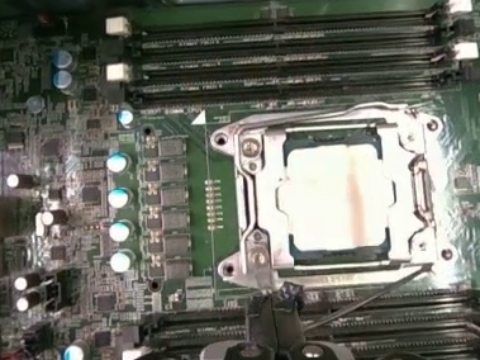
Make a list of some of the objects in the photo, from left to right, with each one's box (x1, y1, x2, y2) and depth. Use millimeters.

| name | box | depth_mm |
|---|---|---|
| cylindrical capacitor | [5, 174, 37, 189] | 209 |
| cylindrical capacitor | [14, 271, 43, 292] | 204 |
| cylindrical capacitor | [15, 289, 43, 312] | 205 |
| cylindrical capacitor | [41, 209, 68, 227] | 208 |
| cylindrical capacitor | [52, 48, 75, 70] | 221 |
| cylindrical capacitor | [52, 70, 75, 94] | 219 |
| cylindrical capacitor | [106, 152, 130, 174] | 214 |
| cylindrical capacitor | [108, 188, 132, 209] | 212 |
| cylindrical capacitor | [108, 221, 133, 243] | 210 |
| cylindrical capacitor | [109, 250, 136, 274] | 209 |
| cylindrical capacitor | [117, 109, 136, 128] | 216 |
| black memory slot | [128, 75, 452, 109] | 226 |
| black memory slot | [142, 56, 433, 84] | 226 |

